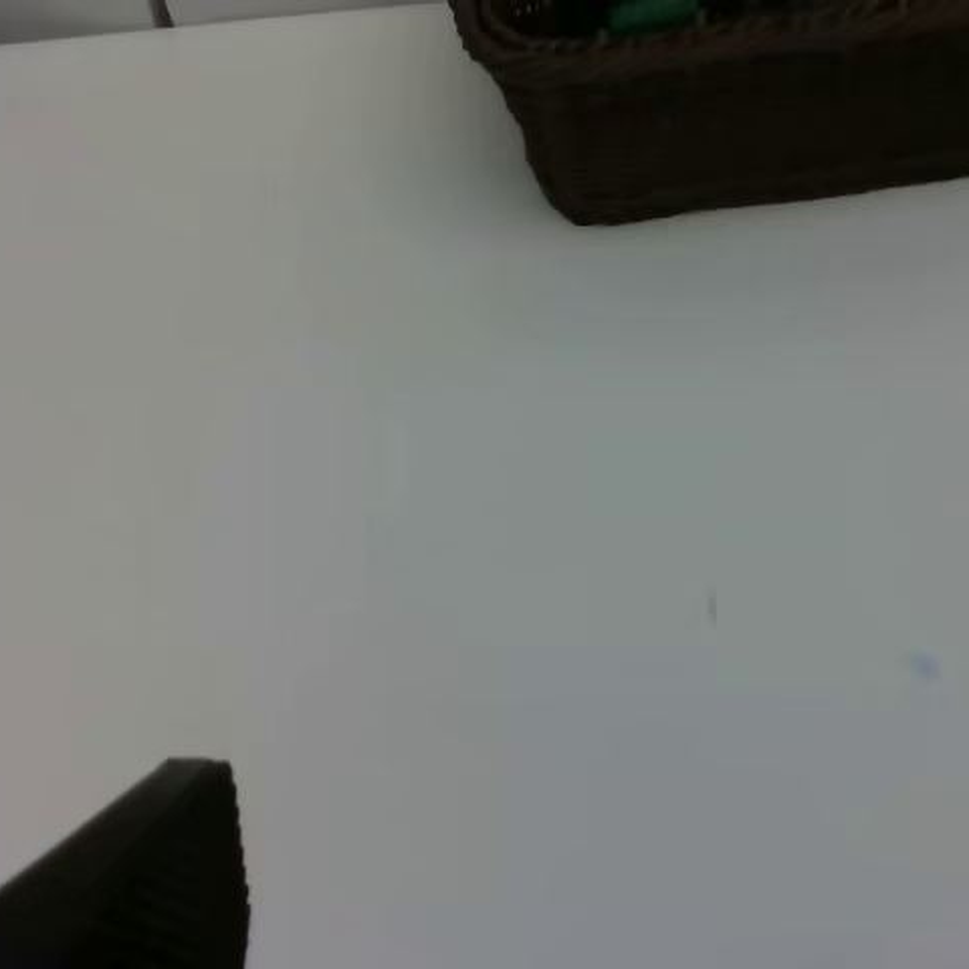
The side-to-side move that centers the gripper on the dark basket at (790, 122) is 7.6 cm right.
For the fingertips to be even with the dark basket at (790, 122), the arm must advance 41.2 cm.
